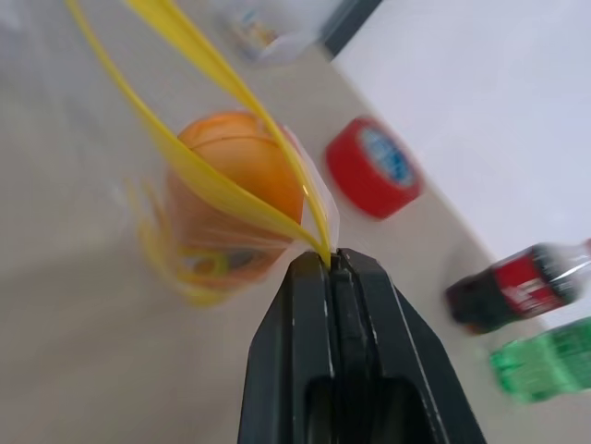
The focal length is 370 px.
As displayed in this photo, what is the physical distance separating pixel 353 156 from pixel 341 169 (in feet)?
0.060

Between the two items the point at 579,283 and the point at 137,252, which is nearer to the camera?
the point at 137,252

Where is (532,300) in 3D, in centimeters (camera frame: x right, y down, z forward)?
(21.6, 7.0, 32.3)

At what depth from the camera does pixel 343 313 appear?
0.067m

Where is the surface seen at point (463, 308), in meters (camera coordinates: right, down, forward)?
(0.175, 0.087, 0.368)

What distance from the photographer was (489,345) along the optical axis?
0.394m

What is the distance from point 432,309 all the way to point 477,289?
4.8 cm

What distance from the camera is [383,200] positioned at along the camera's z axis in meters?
0.371

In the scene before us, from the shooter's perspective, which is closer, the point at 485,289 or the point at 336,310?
the point at 336,310

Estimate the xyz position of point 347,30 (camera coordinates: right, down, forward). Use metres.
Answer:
(0.115, -0.394, 0.739)

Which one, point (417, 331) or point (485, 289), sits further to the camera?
point (485, 289)

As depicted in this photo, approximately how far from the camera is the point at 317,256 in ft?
0.278

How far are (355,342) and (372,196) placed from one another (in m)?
0.320

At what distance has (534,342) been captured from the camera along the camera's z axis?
0.348 meters

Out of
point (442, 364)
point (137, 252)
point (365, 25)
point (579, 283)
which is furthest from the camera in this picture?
point (365, 25)

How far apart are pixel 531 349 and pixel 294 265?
37.1cm

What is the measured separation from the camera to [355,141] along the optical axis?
0.373 meters

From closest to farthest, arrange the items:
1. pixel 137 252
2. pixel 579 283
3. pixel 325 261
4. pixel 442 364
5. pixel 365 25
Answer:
pixel 442 364
pixel 325 261
pixel 137 252
pixel 579 283
pixel 365 25

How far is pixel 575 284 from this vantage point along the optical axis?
31.0 centimetres

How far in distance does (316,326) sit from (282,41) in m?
0.392

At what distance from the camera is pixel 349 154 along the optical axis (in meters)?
0.372

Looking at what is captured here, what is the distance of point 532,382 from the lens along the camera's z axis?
13.48 inches
